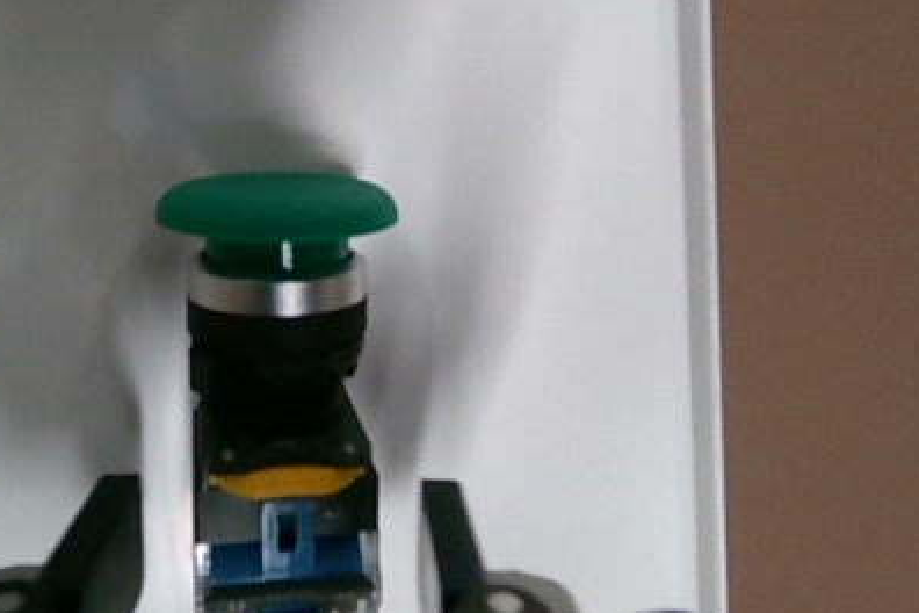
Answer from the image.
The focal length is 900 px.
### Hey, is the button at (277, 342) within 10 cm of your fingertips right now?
Yes.

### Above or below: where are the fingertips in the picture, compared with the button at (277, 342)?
Below.

